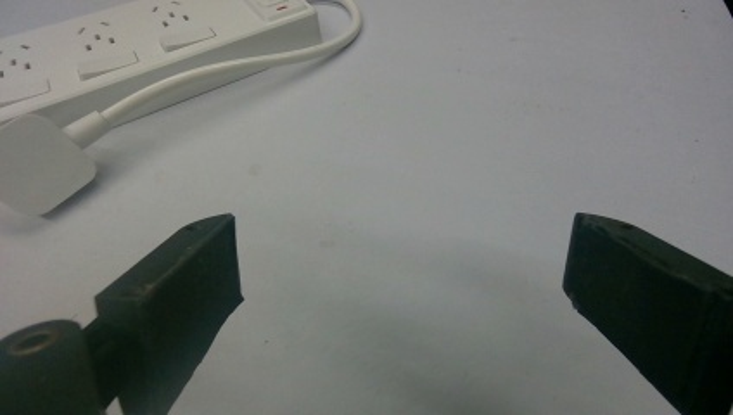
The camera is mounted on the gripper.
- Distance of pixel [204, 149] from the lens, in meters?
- About 0.194 m
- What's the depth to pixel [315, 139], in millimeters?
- About 195 mm
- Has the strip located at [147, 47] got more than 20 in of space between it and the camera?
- No
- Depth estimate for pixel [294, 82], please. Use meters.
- About 0.227 m
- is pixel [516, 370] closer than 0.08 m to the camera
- No
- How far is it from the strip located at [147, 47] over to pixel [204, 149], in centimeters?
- About 7.4 cm
